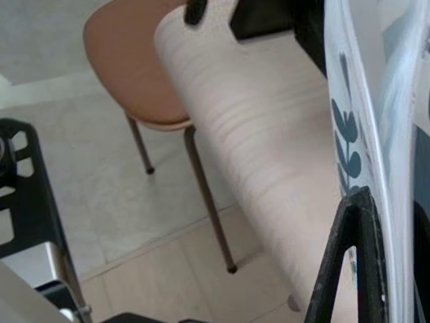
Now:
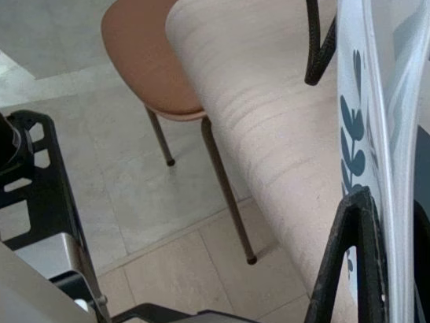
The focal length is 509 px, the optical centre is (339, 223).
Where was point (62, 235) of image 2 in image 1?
[46, 245]
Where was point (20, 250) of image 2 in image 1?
[6, 260]
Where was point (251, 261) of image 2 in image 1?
[231, 270]
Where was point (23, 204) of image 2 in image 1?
[5, 213]
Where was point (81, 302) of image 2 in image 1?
[66, 311]
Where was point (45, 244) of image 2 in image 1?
[29, 253]
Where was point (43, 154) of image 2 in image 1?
[26, 162]
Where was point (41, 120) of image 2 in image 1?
[24, 129]
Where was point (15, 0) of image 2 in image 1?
out of view
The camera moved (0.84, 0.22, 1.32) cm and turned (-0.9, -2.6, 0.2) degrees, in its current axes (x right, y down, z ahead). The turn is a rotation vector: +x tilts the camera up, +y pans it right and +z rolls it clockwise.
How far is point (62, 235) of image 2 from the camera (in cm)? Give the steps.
Match in image 1: (46, 245)
Lens distortion: small
Without the rotation = (46, 245) rotated by (0.9, 2.6, -0.2) degrees = (76, 238)
Shift in x = 76 - 62 = 14 px
Pixels from centre = 76 - 339 = -263 px
Depth = (focal length * move right - pixels from centre * move ahead) / shift = (509 * 0.84 - (-263) * 1.32) / 14 = (427.56 - (-347.16)) / 14 = 774.72 / 14 = 55.3 cm
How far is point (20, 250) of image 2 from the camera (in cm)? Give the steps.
Match in image 1: (6, 260)
Lens distortion: too large to triangulate
Depth by eye ≈ 54.1 cm
